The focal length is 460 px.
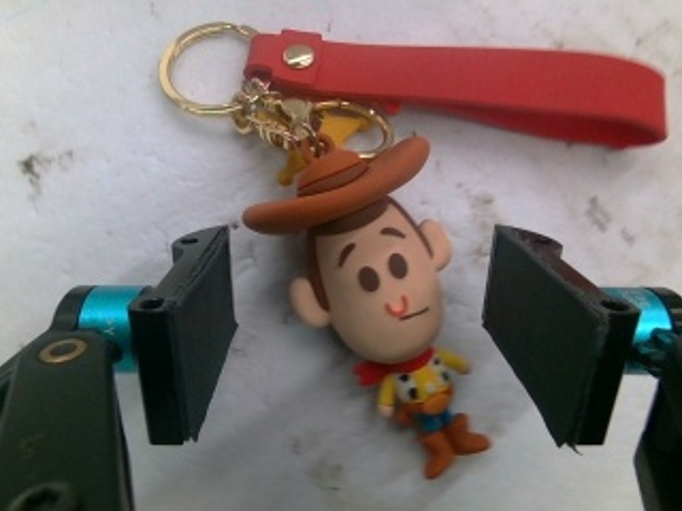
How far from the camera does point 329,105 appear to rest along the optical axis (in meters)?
0.119

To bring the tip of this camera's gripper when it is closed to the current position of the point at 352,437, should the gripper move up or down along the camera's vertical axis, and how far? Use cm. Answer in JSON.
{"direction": "down", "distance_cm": 3.4}

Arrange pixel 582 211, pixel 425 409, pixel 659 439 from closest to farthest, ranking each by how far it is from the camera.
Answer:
pixel 659 439 → pixel 425 409 → pixel 582 211

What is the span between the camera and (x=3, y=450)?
46 millimetres

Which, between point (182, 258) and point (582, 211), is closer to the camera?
point (182, 258)

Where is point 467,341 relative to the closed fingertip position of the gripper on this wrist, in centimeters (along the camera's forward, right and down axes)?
(0.0, 2.6, 1.4)

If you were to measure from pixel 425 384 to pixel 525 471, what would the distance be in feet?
0.114

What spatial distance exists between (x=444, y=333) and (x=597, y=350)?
1.93 inches

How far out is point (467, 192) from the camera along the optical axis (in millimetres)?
123

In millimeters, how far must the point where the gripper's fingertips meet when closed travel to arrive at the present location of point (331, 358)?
19

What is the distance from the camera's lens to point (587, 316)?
0.068m

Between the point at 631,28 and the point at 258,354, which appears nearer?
the point at 258,354

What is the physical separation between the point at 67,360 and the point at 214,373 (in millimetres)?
26

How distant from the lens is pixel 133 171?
0.112m

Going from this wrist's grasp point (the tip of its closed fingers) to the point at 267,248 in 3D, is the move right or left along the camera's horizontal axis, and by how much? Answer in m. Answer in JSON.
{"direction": "left", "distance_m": 0.022}

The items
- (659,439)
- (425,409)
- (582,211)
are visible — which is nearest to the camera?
(659,439)

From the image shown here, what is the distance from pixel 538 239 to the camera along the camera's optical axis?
3.64 inches

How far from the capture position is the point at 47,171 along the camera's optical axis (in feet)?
0.360

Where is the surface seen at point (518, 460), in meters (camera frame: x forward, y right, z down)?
(0.110, 0.042, 0.048)

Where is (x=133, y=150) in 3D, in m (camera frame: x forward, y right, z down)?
(0.114, -0.052, -0.026)

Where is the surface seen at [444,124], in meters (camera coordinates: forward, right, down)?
(0.126, 0.028, -0.035)

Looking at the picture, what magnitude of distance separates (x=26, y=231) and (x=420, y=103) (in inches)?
3.97

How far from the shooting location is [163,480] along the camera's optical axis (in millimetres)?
99

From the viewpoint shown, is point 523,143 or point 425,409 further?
point 523,143

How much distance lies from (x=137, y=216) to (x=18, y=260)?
0.095 feet

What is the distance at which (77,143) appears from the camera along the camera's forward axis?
0.112m

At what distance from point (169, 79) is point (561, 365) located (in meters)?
0.111
